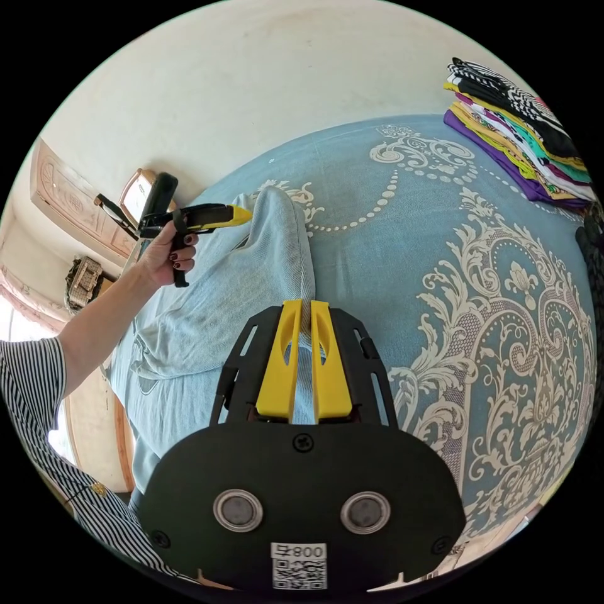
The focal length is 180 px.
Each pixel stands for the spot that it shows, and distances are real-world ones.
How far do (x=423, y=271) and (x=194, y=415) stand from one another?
0.412 m

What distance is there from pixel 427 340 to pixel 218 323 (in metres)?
0.303

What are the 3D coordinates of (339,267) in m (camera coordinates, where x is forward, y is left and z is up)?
(0.229, -0.051, 0.051)

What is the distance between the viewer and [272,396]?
0.063 m

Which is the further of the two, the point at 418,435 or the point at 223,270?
the point at 223,270

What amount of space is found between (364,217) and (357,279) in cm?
11.2

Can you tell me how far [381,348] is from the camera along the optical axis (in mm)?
170

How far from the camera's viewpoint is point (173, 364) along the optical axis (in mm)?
304

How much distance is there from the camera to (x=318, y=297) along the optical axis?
0.225 m

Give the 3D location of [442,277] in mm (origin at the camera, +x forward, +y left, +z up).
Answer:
(163, -163, 33)

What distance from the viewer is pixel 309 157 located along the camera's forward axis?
1.292ft

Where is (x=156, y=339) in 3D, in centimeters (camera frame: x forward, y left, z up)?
(37.5, 39.2, -9.1)

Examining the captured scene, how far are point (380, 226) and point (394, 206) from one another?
5.0 cm

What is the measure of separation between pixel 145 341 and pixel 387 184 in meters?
0.698

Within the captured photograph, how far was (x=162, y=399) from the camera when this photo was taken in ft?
0.955

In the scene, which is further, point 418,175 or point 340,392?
point 418,175

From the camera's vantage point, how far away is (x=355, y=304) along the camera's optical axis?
20.1 centimetres

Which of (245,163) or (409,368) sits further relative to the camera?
(245,163)

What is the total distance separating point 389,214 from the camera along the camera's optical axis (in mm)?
226

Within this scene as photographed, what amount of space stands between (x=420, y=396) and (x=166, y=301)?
0.592m

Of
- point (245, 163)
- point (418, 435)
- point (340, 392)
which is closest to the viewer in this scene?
point (340, 392)

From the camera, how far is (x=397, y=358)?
0.520 feet

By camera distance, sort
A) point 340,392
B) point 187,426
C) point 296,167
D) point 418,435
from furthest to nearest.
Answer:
point 296,167 → point 187,426 → point 418,435 → point 340,392
